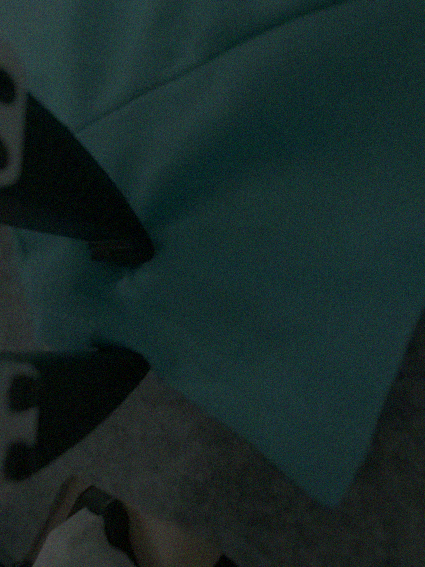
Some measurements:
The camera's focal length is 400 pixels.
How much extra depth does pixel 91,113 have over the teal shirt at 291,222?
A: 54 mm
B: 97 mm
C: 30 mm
C
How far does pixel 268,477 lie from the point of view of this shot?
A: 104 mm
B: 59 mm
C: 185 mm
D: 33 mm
A
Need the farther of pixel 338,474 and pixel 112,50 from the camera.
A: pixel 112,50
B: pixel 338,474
A
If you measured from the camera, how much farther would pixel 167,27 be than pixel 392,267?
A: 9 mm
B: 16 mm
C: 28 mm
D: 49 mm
C
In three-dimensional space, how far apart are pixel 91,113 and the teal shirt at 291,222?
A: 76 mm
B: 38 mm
A
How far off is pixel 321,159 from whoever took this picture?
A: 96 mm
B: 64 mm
A
